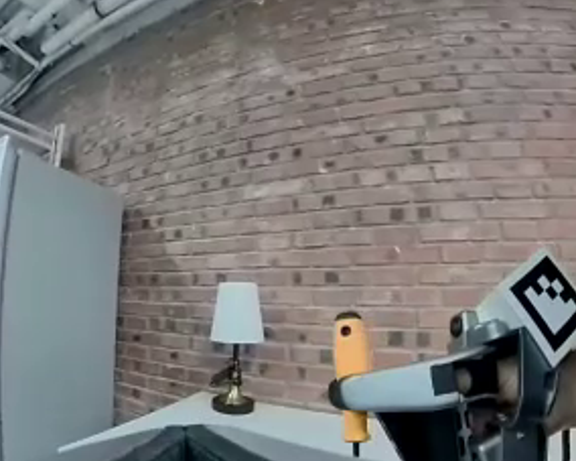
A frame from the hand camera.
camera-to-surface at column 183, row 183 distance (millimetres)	1173
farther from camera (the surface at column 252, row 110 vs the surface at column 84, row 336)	surface at column 252, row 110
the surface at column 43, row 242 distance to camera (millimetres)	742
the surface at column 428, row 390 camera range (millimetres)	190
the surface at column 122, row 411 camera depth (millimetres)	1002
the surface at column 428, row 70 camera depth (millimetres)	1055
